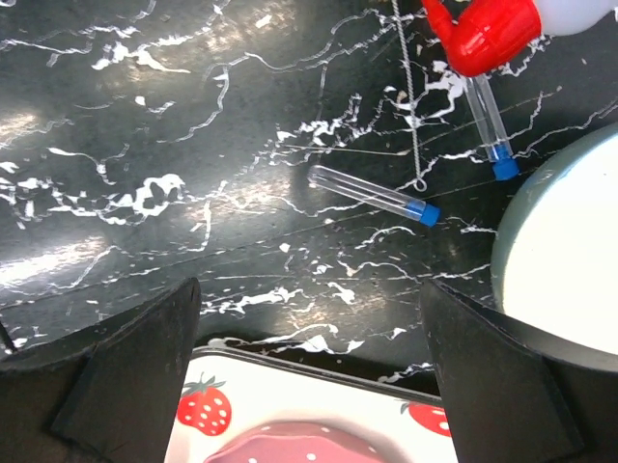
the strawberry-printed plate at (249, 409) lateral side relative to the gripper - Left
forward gap from the gripper tips along the approach axis to the strawberry-printed plate at (249, 409) - 8 millimeters
